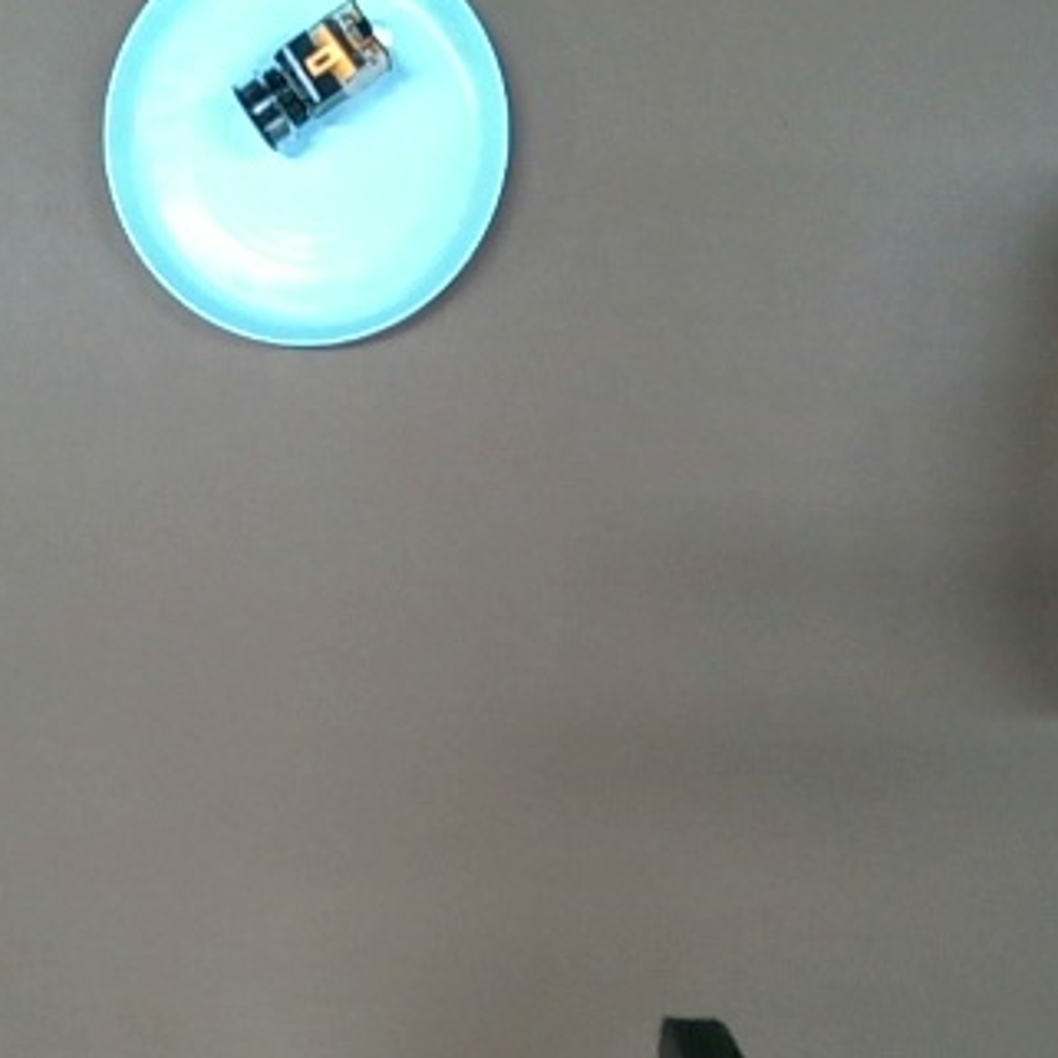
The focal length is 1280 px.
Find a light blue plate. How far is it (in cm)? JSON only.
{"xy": [321, 245], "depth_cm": 59.9}
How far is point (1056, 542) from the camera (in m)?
0.606
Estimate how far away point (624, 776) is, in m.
0.642
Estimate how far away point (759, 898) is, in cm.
64.9
